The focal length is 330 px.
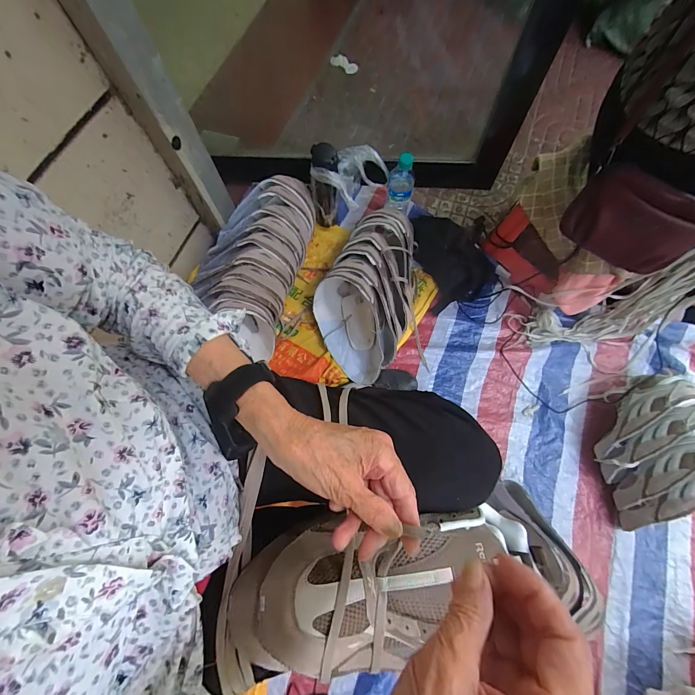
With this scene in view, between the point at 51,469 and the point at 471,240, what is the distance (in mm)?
957

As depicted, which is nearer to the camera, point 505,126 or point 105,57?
point 105,57

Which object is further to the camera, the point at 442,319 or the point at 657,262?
the point at 442,319

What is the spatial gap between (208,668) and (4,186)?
0.400 metres

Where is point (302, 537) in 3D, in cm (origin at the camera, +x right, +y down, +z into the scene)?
(-4.4, 18.6, 32.0)

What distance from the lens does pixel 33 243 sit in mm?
202

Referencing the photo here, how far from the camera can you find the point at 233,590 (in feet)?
0.981

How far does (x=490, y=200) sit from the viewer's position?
1042 millimetres

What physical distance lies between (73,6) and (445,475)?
0.752 m

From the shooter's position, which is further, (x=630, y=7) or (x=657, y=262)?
(x=630, y=7)

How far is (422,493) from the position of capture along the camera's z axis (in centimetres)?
32.0

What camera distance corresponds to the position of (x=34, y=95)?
447 millimetres

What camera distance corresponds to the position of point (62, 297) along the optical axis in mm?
227

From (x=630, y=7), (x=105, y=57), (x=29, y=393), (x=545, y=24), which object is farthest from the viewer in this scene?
(x=630, y=7)

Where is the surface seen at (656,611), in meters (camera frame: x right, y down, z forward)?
(0.629, 0.537, 0.665)

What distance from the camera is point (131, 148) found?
60.1 centimetres

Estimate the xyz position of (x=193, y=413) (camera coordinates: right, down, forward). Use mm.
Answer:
(-153, 65, 324)

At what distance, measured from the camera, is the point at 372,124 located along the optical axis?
43.05 inches

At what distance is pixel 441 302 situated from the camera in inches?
34.89

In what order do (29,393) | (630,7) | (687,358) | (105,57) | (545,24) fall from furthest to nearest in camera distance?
1. (630,7)
2. (687,358)
3. (545,24)
4. (105,57)
5. (29,393)

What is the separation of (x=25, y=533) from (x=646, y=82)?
88.0 centimetres

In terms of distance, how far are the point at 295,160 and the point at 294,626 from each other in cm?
93.7

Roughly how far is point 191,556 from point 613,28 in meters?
2.207
